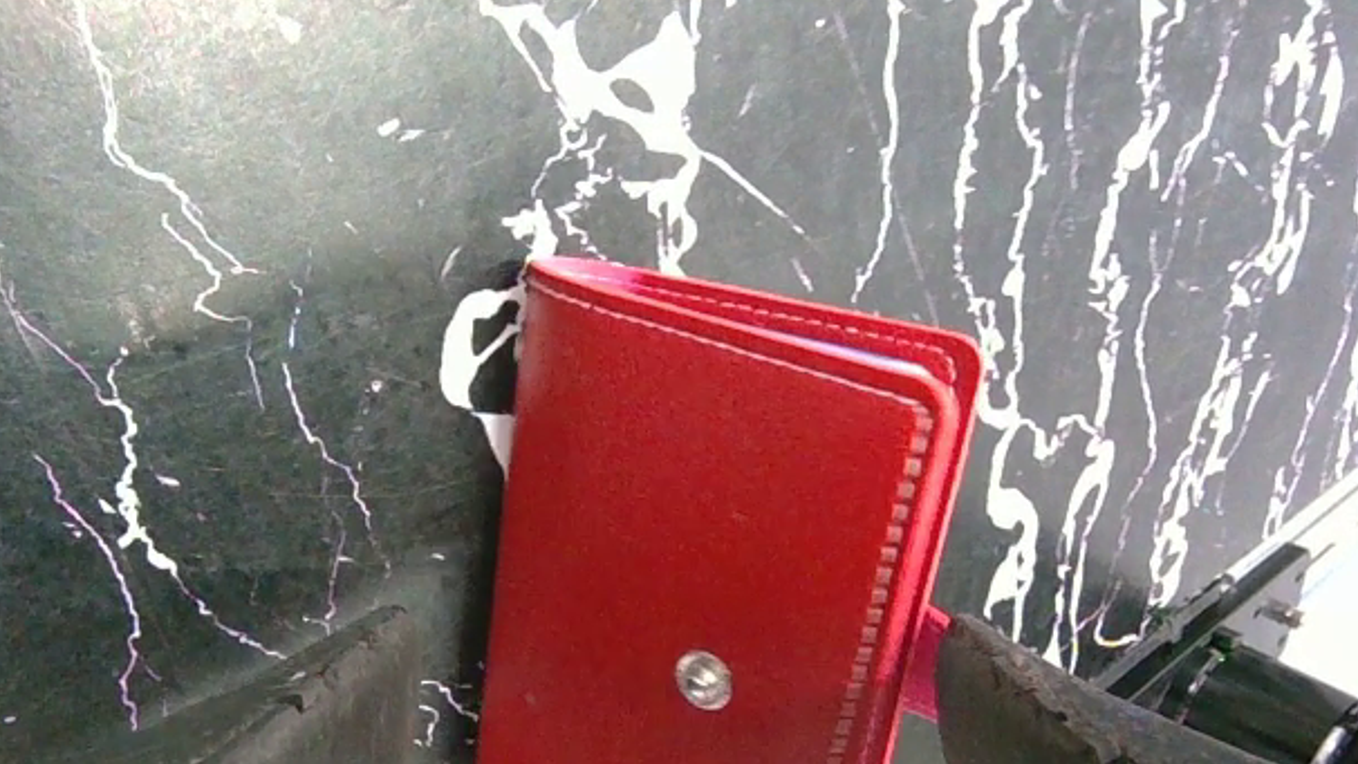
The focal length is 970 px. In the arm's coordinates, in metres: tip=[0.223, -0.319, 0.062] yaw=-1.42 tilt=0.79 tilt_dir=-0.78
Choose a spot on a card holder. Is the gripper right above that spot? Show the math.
Card holder: at (742, 420)
Spot straight below the gripper: (673, 624)
Offset right in the picture: about 0.008 m
Offset up in the picture: about 0.033 m
Picture right, in the arm's axes = (cos(yaw), sin(yaw)) = (cos(-1.42), sin(-1.42)) = (0.150, -0.989)
Picture up, in the arm's axes = (-sin(yaw), cos(yaw)) = (0.989, 0.150)
Move = offset right * picture right + offset up * picture up = 0.008 * (0.150, -0.989) + 0.033 * (0.989, 0.150) = (0.034, -0.003) m
Target = tip + move = (0.223, -0.319) + (0.034, -0.003) = (0.257, -0.322) m
Length of the move = sqrt(0.034^2 + (-0.003)^2) = 0.034 m
Lined up (within 0.02 m)? 0.034 >= 0.02, so no
